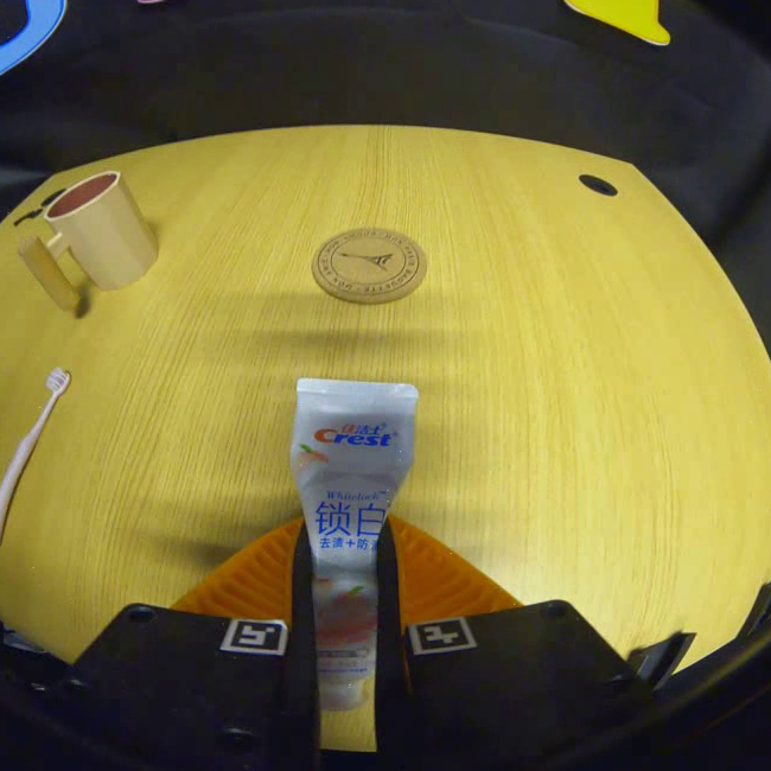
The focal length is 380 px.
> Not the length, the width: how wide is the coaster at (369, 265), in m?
Around 0.094 m, I'd say.
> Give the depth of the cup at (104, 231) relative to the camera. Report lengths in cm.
26.9 cm from the camera.
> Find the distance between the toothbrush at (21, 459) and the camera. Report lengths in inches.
About 8.5 in.
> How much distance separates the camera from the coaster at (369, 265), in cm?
Maybe 30.3 cm.
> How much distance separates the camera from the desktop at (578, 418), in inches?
It's roughly 8.3 in from the lens.
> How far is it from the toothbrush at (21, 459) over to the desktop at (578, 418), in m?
It's about 0.408 m.
